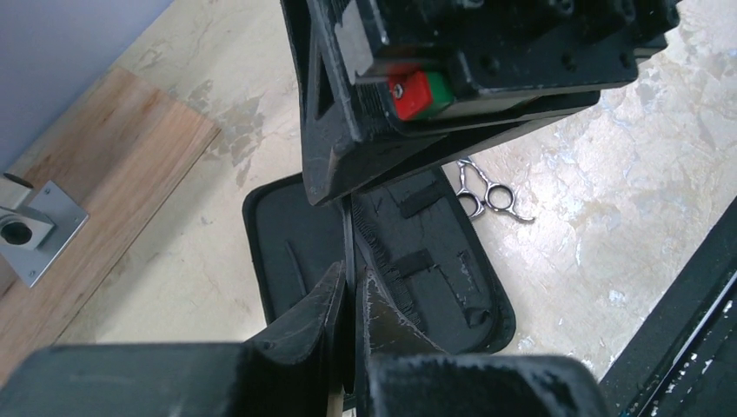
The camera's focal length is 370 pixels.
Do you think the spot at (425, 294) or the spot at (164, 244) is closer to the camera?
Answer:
The spot at (425, 294).
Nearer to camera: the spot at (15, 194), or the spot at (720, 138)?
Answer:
The spot at (720, 138).
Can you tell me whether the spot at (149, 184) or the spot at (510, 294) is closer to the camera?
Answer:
The spot at (510, 294).
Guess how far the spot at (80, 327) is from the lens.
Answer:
39.6cm.
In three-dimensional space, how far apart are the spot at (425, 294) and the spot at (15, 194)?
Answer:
43.9cm.
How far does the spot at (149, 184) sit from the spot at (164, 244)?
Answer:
7.5cm.
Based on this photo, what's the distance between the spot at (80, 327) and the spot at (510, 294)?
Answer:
44.0cm.
